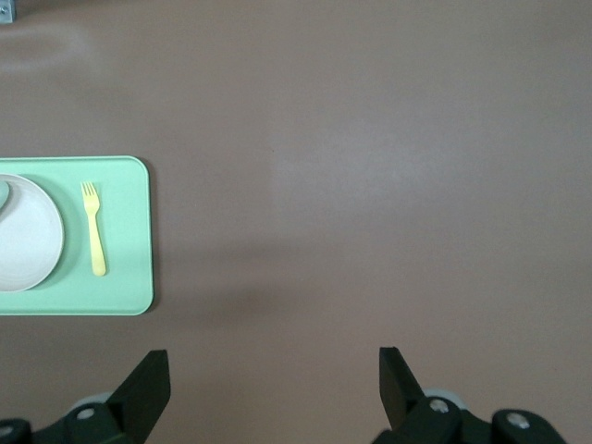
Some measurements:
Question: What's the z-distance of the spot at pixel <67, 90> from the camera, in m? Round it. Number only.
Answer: 0.59

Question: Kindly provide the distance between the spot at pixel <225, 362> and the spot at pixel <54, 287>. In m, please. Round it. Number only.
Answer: 0.32

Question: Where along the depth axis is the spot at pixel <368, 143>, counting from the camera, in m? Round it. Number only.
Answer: 0.57

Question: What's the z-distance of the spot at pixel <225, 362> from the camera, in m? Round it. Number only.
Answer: 0.61

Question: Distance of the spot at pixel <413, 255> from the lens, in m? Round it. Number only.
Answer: 0.58

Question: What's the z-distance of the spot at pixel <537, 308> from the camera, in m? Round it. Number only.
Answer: 0.58

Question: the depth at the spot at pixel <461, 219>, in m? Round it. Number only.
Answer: 0.58

